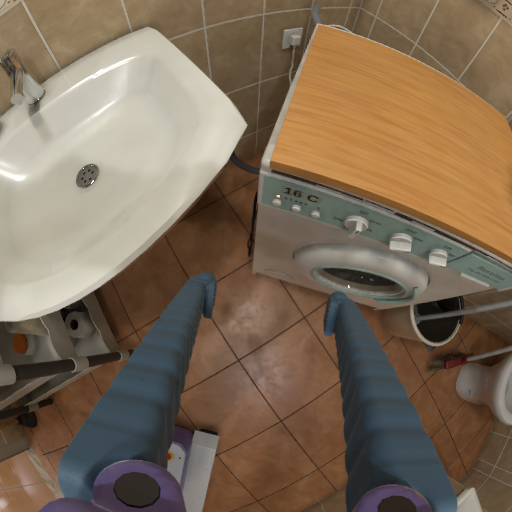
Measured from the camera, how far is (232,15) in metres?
0.520

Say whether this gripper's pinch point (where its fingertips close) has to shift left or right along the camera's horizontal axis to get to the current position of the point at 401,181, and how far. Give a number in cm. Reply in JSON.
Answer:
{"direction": "right", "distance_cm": 17.9}

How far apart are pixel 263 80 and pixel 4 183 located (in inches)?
36.29

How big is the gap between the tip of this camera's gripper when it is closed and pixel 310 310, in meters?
0.862

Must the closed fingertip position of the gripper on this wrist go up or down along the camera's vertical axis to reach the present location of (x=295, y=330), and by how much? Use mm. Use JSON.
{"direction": "down", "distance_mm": 268}

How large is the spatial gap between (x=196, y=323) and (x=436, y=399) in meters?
1.476

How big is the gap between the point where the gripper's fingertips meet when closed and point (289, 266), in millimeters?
526

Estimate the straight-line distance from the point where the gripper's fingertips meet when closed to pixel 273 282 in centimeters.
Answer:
84.4

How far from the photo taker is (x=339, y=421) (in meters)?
0.979

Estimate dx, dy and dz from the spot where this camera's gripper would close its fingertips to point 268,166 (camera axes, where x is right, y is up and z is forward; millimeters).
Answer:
(-1, 172, 29)

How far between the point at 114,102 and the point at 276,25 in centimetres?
59.2

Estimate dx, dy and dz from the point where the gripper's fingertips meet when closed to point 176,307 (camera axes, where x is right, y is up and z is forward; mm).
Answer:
(-72, 19, -125)

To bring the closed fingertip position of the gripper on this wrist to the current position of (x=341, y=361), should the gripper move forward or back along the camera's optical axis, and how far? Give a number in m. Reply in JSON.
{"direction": "back", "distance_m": 0.130}

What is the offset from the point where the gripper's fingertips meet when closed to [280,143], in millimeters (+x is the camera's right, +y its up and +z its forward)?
(14, 198, 10)

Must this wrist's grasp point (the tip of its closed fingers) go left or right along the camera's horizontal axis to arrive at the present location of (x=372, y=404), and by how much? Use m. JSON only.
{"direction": "right", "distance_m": 0.027}

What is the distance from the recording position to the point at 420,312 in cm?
109.4

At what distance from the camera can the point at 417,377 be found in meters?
1.032

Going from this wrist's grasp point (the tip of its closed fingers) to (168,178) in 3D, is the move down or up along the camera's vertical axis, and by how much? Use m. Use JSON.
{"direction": "up", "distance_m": 0.154}

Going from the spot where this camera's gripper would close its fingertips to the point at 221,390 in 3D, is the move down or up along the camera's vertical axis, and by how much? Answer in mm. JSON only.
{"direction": "down", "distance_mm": 523}

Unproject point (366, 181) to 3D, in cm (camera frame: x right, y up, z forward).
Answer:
(13.9, 9.4, 29.8)
